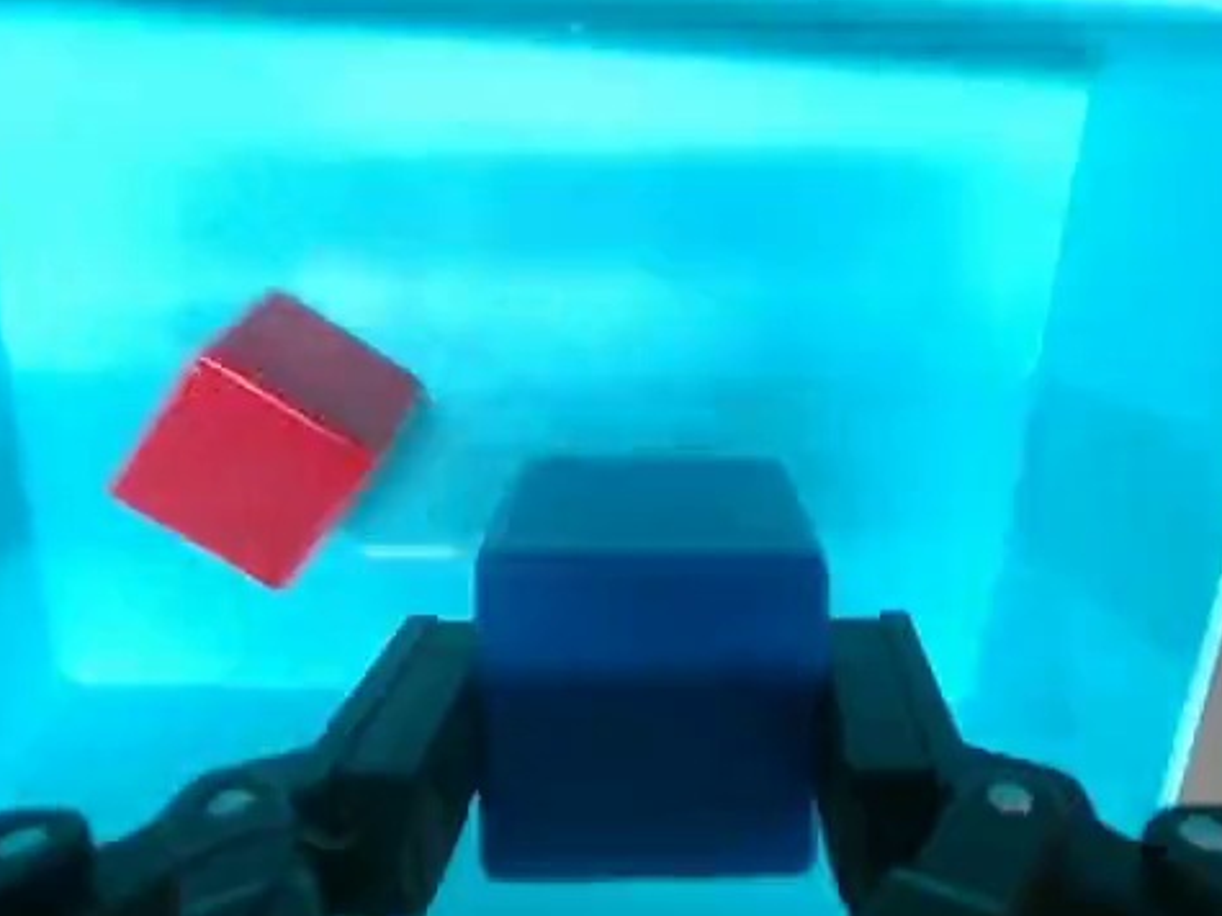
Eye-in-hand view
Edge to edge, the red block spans 5 centimetres.
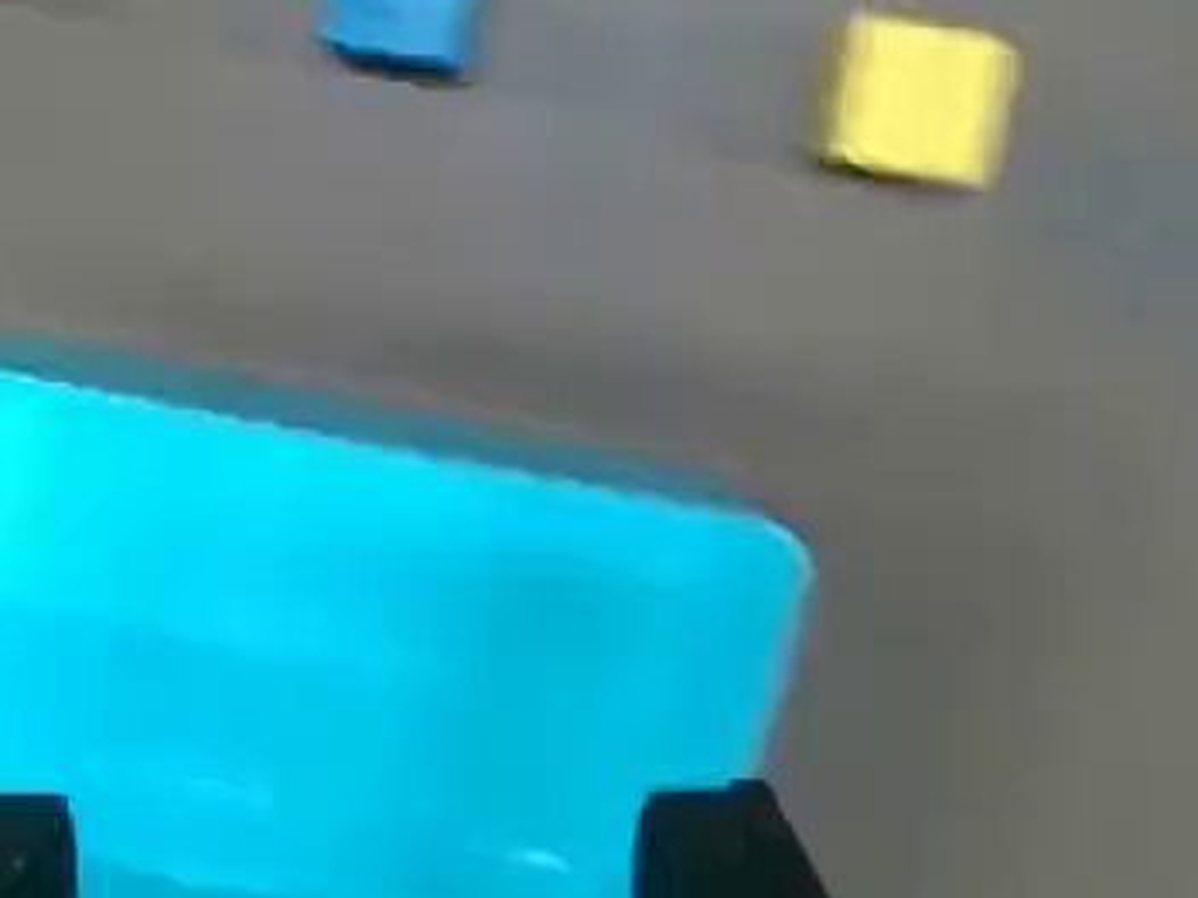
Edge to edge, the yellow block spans 6 centimetres.
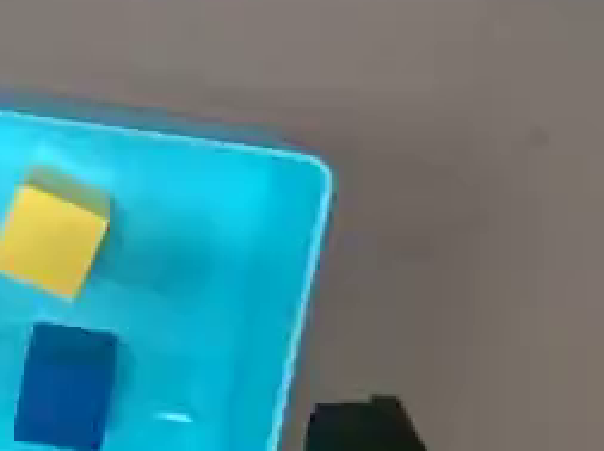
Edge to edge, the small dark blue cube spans 5 centimetres.
